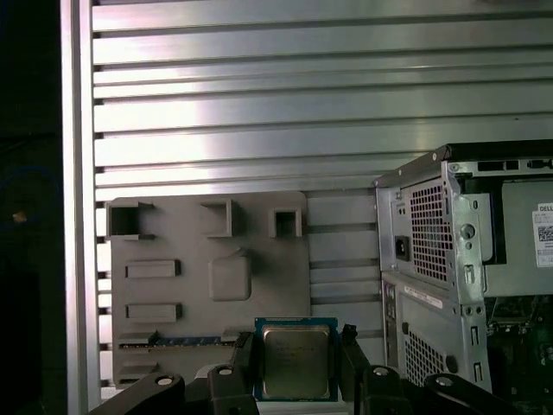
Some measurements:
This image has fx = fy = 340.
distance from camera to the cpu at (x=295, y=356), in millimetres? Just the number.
150
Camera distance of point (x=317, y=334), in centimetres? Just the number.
15.0
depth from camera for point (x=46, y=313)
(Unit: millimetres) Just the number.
1232
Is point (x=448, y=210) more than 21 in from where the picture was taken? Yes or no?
no
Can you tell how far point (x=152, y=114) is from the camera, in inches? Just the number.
15.5
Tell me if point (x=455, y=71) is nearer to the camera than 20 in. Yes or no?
yes
